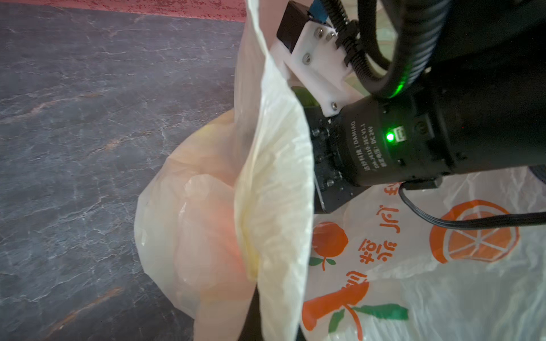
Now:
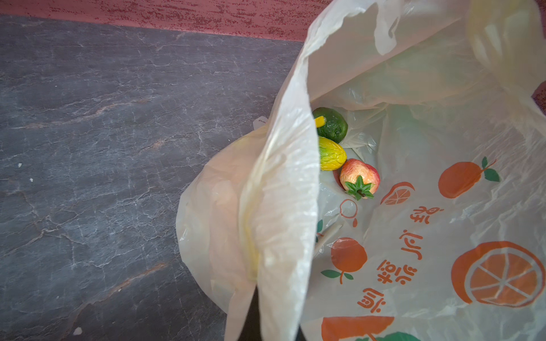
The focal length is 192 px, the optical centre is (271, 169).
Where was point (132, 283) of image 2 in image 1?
[79, 316]
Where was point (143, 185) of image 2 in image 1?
[92, 195]
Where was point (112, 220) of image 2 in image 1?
[52, 241]
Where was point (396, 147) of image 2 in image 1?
hidden
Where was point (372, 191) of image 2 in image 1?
moved
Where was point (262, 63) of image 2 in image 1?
[235, 48]
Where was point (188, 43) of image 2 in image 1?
[149, 27]
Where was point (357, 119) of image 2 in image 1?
hidden
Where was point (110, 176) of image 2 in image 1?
[49, 187]
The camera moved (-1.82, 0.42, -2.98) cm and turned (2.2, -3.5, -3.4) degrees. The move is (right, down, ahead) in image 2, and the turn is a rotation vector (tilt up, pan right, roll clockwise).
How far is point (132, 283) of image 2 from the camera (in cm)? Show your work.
Match in image 1: (79, 316)
Lens distortion: small, but non-square pixels can throw off triangulation
Estimated depth ≈ 20.3 cm
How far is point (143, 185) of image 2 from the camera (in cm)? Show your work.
Match in image 1: (92, 195)
Lens distortion: small
With the camera's turn undone = (92, 195) rotated by (-2.2, 3.5, 3.4) degrees = (111, 191)
Shift in x = 111 - 143 = -32 px
Pixels from centre = 111 - 271 = -160 px
Depth = (focal length · move right - pixels from centre · move ahead) / shift = (192 · (-1.82) - (-160) · (-2.98)) / (-32) = (-349.44 - 476.8) / (-32) = -826.24 / (-32) = 25.8 cm
